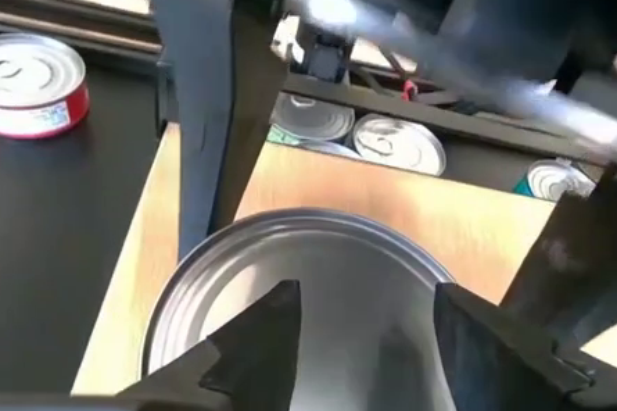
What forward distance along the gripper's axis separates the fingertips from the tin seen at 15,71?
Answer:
9 in.
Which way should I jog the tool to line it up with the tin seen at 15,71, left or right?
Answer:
Left.
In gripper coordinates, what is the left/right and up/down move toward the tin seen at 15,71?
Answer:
Left by 9 in / up by 2 in.
